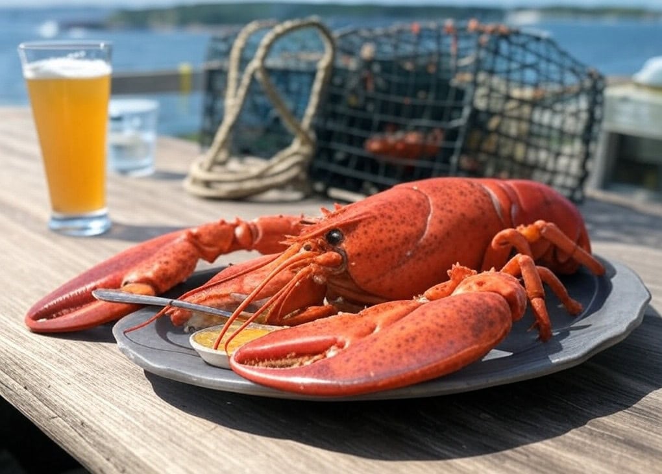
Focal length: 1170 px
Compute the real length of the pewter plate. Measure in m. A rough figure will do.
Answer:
0.30 metres
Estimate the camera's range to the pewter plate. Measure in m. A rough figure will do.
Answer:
0.66 metres
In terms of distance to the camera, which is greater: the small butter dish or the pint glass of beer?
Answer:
the pint glass of beer
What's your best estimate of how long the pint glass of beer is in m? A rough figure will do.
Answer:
0.16 metres
